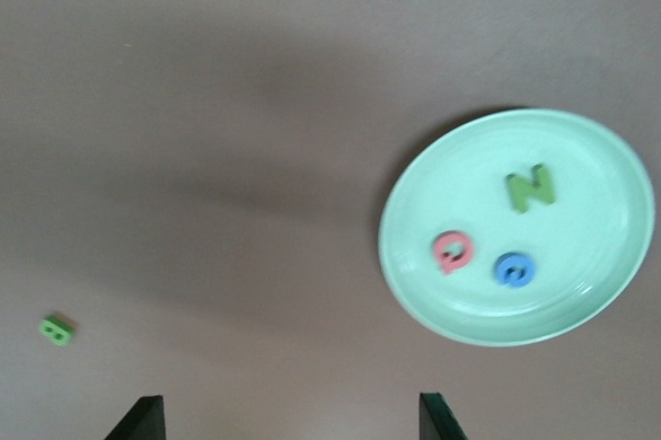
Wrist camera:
Your fingertips get to the mint green plate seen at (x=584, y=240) if you move the hand twenty-two centimetres right, four centimetres up and nineteen centimetres forward.
